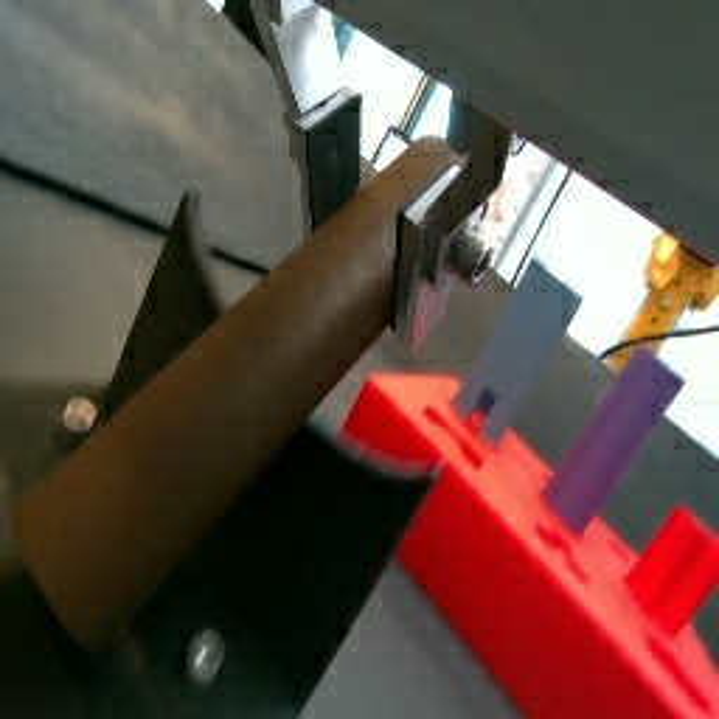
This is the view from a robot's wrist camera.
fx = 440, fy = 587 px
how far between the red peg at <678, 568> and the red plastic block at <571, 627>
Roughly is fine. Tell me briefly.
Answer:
About 11 centimeters apart.
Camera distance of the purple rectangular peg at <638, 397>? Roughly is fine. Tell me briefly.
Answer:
27 centimeters, roughly.
